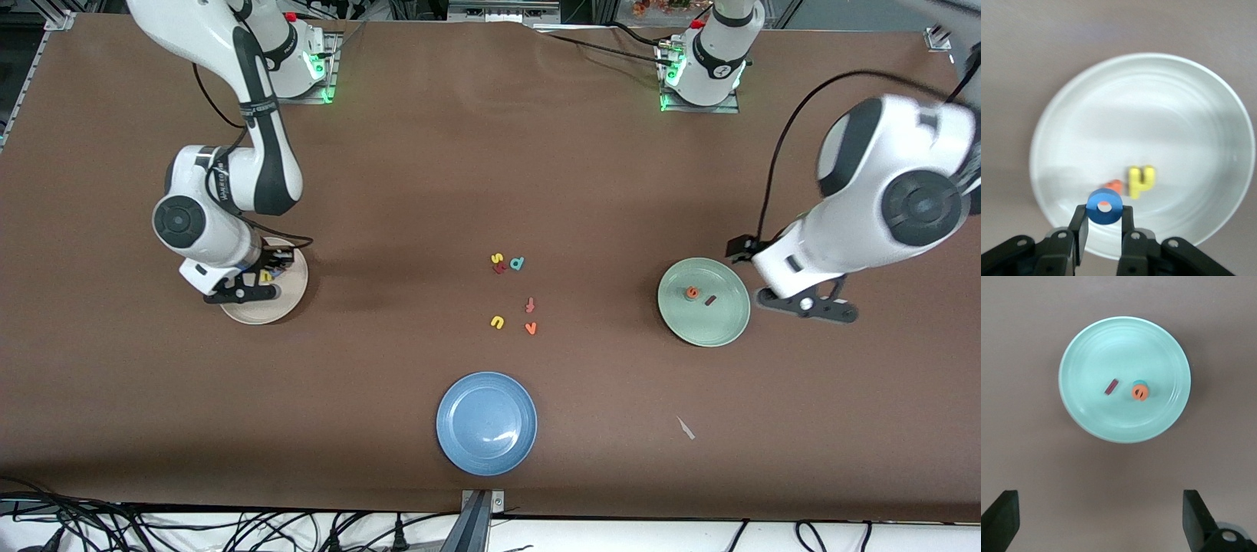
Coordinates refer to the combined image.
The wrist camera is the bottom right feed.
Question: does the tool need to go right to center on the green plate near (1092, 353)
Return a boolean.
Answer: false

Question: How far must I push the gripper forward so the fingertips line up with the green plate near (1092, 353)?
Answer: Around 269 millimeters forward.

